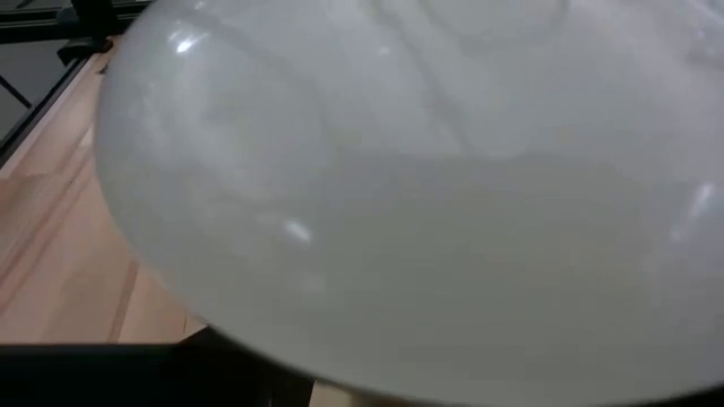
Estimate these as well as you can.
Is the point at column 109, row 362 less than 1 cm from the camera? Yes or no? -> No.
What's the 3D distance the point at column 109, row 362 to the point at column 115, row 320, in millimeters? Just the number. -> 214
